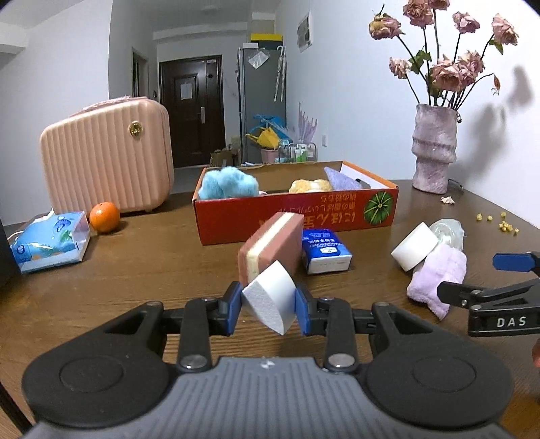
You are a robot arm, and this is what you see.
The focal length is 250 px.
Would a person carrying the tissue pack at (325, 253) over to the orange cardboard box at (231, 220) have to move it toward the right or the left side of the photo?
left
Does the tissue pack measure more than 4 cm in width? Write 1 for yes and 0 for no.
1
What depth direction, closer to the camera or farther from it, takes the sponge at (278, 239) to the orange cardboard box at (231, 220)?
farther
